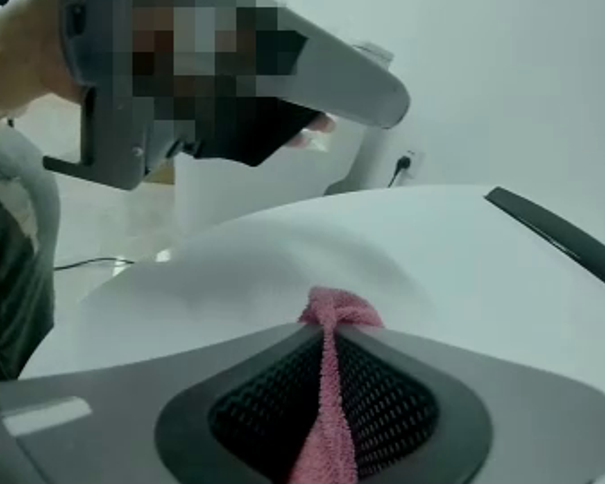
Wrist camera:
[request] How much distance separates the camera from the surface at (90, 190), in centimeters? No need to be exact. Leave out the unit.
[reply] 87
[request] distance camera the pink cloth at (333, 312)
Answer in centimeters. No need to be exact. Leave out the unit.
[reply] 12
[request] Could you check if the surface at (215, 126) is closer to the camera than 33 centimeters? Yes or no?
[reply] yes
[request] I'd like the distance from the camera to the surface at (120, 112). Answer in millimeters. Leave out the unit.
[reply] 95
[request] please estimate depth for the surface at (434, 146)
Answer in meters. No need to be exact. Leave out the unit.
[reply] 0.66
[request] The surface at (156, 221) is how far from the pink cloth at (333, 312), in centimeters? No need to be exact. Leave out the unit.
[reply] 91
